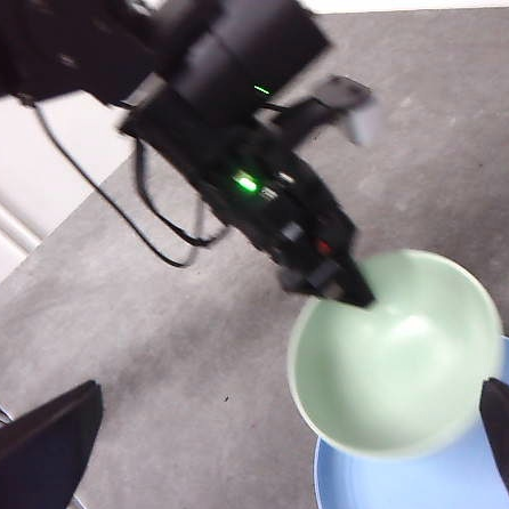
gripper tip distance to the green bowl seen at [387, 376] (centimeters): 23.2
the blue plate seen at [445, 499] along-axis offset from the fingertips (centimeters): 17.4
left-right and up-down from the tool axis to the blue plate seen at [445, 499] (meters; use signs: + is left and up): [-0.107, -0.206]
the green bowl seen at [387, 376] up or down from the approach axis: down
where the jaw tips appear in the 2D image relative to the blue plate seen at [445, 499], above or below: above
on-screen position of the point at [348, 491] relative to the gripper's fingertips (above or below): below
